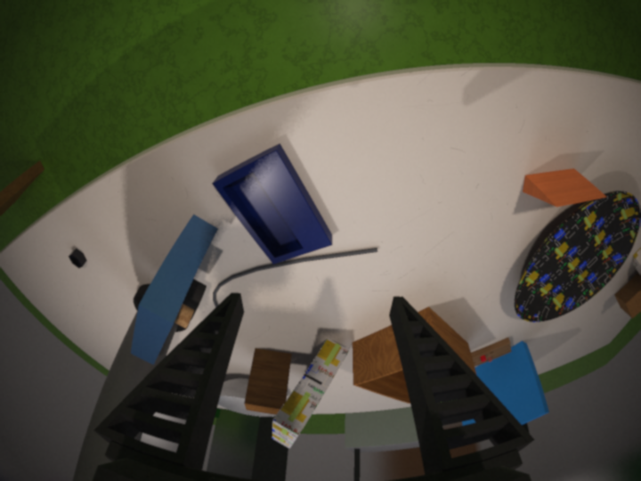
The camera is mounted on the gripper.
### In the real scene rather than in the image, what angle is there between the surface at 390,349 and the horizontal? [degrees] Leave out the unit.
90

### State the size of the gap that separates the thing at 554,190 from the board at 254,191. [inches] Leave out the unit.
7.3

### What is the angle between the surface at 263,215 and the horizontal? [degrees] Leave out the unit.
0

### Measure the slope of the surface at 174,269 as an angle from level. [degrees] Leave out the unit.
90

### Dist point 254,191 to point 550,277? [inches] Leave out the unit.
14.6

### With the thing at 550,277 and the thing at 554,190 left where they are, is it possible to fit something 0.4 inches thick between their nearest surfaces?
yep

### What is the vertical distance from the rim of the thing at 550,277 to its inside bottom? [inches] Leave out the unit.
0.8

